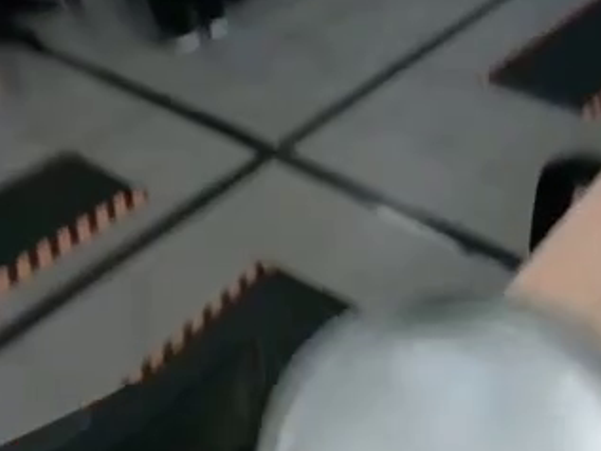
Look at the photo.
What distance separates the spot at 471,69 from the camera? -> Looks like 7.7 feet.
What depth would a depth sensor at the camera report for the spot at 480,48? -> The camera is 8.1 feet from the spot at 480,48.
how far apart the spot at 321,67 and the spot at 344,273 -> Looks like 3.9 feet.
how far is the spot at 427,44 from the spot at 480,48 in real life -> approx 0.8 feet
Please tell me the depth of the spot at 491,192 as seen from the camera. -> I'd say 5.9 feet.
